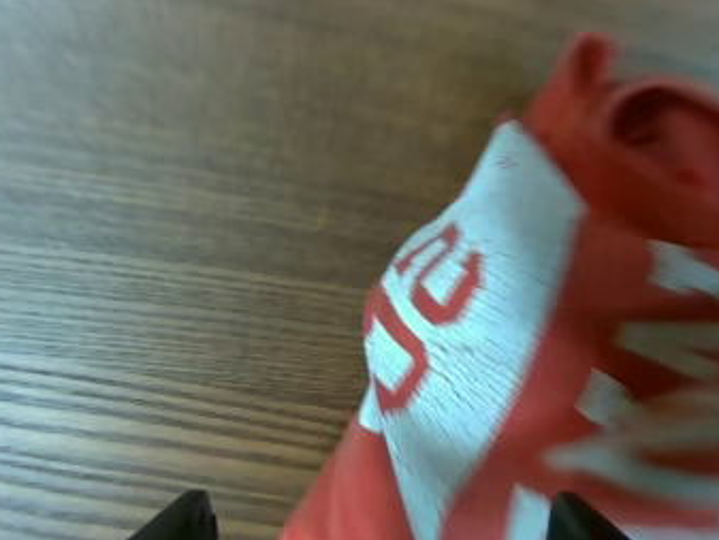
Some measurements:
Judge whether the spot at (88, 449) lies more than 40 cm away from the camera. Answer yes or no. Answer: No.
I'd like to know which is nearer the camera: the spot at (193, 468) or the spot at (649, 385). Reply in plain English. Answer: In the depth comparison of the spot at (193, 468) and the spot at (649, 385), the closer one is the spot at (649, 385).
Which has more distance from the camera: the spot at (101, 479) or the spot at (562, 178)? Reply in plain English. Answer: Between the spot at (562, 178) and the spot at (101, 479), the one lying at greater depth is the spot at (101, 479).
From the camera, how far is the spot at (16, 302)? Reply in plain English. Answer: Measured from the camera, the spot at (16, 302) is 19 cm away.
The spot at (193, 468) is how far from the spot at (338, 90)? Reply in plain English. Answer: The estimated distance from the spot at (193, 468) to the spot at (338, 90) is 12 cm.
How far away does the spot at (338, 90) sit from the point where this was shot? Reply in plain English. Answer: The spot at (338, 90) has a depth from the camera of 18 cm.
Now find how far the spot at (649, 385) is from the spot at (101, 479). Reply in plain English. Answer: From the spot at (101, 479) to the spot at (649, 385) it is 16 cm.
